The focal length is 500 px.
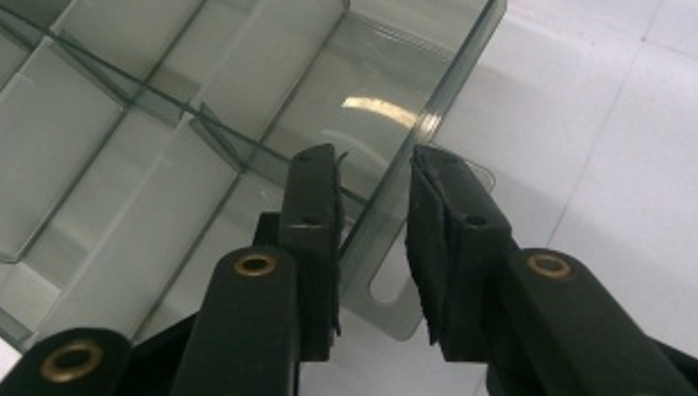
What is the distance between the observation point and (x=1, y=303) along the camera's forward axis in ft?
0.495

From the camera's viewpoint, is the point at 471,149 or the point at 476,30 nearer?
the point at 476,30

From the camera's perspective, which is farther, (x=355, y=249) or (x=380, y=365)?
(x=380, y=365)

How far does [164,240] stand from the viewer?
5.13 inches

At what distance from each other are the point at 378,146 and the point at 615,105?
70 mm

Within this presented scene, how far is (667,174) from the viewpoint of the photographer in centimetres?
13.9

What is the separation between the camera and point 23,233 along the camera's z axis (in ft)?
0.491

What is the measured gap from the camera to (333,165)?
0.094 m

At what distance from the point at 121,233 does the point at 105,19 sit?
67mm

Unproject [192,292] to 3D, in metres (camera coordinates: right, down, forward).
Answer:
(-0.046, 0.028, 0.145)

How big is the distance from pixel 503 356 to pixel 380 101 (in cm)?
9.8

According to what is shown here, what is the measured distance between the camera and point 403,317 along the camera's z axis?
0.448 feet

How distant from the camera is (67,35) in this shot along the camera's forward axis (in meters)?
0.128

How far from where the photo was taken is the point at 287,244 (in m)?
0.075

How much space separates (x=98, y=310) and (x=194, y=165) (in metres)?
0.040

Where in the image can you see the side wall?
(421, 96)

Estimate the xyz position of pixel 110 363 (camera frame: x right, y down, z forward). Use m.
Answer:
(-0.027, 0.019, 0.055)

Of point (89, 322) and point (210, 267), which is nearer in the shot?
point (89, 322)
